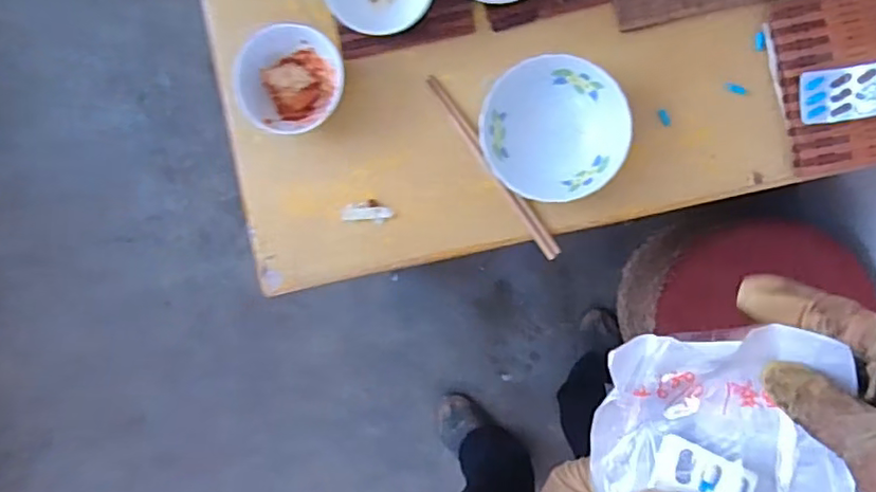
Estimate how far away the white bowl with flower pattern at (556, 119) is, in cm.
64.4
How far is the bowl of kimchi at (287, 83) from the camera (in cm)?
65.8
